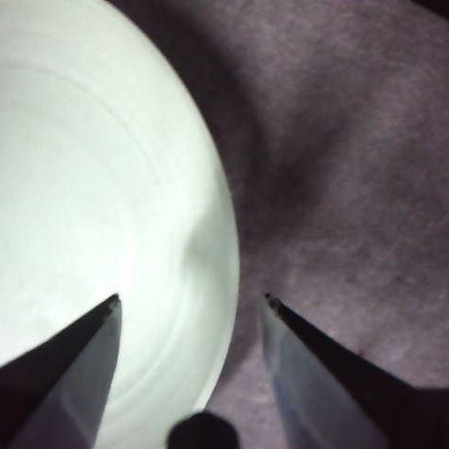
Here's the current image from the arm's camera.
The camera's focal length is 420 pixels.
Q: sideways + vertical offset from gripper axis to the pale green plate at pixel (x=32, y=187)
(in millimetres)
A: left 66, up 24
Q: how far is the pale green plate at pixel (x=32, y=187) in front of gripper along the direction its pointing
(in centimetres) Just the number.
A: 4.9
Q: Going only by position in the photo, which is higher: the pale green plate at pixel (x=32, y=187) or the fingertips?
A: the pale green plate at pixel (x=32, y=187)
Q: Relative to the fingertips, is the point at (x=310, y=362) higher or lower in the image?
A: lower
